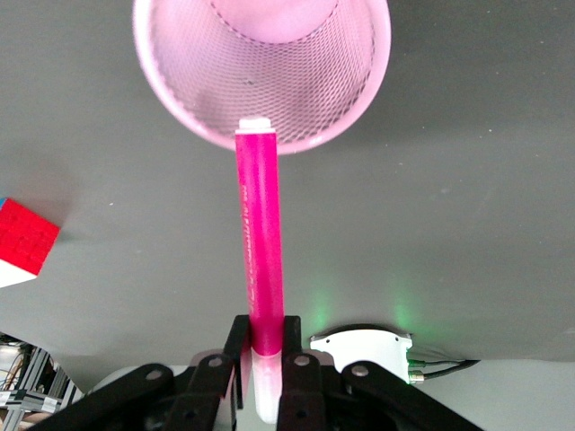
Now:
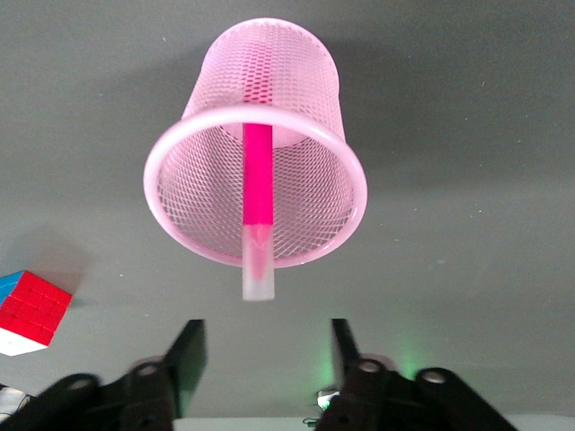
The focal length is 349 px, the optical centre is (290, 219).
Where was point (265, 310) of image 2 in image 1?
hidden
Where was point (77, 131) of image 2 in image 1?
[56, 18]
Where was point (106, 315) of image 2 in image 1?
[97, 251]
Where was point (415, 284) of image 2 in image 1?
[415, 217]
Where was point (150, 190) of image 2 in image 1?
[144, 37]
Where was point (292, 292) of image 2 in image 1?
[289, 225]
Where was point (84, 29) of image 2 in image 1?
out of view
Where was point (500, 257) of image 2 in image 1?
[505, 186]
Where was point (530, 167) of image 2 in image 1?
[549, 76]
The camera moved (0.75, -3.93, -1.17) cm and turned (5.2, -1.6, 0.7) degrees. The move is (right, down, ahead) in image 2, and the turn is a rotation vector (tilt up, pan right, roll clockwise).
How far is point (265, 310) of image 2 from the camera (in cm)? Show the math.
In image 1: hidden, so can't triangulate
Estimated depth ≈ 41.0 cm
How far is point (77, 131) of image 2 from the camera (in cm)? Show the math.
In image 1: (56, 18)
Lens distortion: small
With the camera's turn undone = (56, 18) rotated by (-5.2, 1.6, -0.7) degrees = (78, 64)
Disparity in y = 64 - 131 = -67 px
Pixels from centre = 64 - 219 = -155 px
Depth = (focal length × move down - pixels from centre × move ahead) / disparity = (349 × (-3.93) - (-155) × (-1.17)) / (-67) = (-1371.57 - 181.35) / (-67) = -1552.92 / (-67) = 23.2 cm
